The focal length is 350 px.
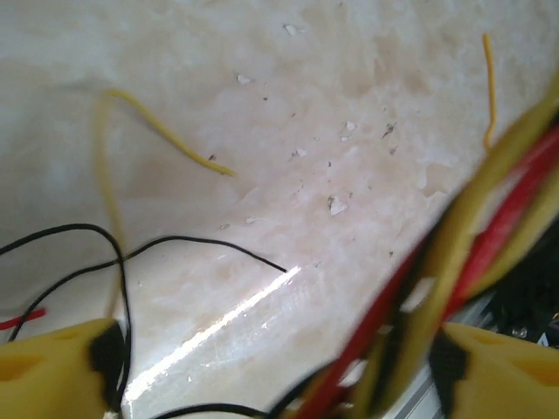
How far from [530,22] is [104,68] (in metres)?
0.456

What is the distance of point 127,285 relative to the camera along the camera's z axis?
16.0 cm

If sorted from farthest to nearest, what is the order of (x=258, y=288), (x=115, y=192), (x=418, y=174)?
(x=418, y=174) > (x=258, y=288) > (x=115, y=192)

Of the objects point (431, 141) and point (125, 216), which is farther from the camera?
point (431, 141)

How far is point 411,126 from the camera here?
26.9 cm

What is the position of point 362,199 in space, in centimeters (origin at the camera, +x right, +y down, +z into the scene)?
(6.1, -0.9, 23.8)

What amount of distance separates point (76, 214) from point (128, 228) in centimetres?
2.3

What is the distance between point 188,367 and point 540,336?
357 mm

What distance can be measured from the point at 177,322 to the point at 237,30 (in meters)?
0.164

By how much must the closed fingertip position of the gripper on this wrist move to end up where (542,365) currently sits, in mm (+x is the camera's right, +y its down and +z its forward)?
(55, -3, -24)

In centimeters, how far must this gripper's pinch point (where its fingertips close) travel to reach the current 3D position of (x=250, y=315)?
10.1

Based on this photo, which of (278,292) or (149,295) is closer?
(149,295)

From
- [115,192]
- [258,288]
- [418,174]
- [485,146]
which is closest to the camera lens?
[115,192]

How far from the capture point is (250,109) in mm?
198

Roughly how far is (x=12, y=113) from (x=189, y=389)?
149mm

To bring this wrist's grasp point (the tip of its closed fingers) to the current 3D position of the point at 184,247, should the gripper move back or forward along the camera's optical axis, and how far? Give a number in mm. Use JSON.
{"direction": "forward", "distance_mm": 81}

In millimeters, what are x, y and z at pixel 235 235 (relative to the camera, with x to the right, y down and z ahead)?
(-21, 13, 189)

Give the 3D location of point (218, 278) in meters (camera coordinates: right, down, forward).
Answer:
(-0.029, 0.035, 0.183)

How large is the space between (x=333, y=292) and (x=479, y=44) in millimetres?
287

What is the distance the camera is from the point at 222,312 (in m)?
0.183

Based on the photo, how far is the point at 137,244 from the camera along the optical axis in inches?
6.44

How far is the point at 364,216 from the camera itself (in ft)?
0.783

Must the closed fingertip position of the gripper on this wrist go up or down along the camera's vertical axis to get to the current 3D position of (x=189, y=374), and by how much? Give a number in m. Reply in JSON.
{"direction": "down", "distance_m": 0.048}

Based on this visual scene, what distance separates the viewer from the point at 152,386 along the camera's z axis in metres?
0.163

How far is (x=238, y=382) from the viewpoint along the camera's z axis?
18.5 cm

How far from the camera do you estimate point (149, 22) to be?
0.172 metres

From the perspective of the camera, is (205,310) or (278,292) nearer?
(205,310)
